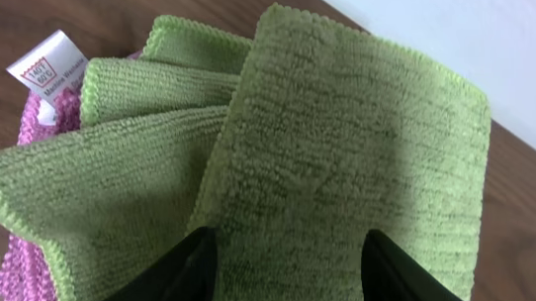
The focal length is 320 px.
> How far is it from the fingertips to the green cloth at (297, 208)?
1.1 centimeters.
